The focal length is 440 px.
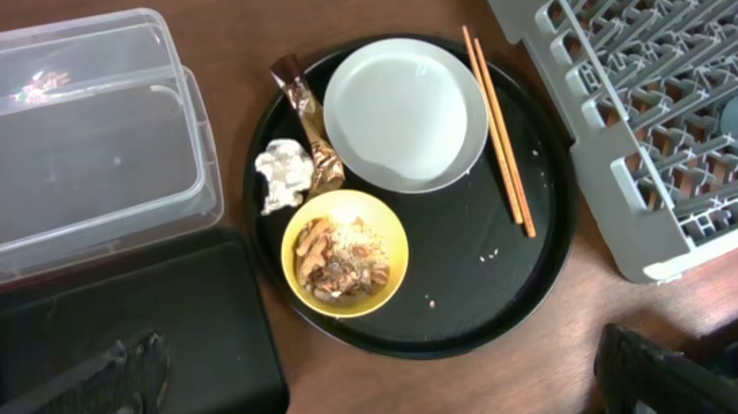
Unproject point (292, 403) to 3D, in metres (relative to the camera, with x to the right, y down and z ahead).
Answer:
(-0.074, 0.191, 0.433)

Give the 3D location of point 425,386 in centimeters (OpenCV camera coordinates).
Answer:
(5.8, 18.2, 44.6)

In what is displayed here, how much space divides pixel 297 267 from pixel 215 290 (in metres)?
0.09

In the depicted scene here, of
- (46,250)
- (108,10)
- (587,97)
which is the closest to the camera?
(46,250)

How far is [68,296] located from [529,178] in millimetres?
497

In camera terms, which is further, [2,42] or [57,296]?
[57,296]

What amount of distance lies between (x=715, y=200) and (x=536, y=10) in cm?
30.2

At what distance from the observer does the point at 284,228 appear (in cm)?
46.0

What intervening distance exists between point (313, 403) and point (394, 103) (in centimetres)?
33.3

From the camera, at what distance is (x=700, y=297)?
49.2cm

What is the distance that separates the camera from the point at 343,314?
1.333ft

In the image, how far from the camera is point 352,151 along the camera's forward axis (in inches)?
19.26

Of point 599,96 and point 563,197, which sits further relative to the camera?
point 563,197

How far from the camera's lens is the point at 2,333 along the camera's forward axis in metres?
0.42

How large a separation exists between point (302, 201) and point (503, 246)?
22.5 cm

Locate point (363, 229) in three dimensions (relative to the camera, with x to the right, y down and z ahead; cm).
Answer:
(-0.5, 2.3, 45.7)

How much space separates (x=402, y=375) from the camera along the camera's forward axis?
0.45m

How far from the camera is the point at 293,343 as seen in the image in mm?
445

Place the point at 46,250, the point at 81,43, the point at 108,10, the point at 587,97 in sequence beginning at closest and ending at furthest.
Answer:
1. the point at 46,250
2. the point at 81,43
3. the point at 587,97
4. the point at 108,10

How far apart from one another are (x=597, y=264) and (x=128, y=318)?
0.50m

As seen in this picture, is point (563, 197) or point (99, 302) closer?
point (99, 302)

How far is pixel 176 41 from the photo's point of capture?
512 millimetres

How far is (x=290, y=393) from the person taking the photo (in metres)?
0.43
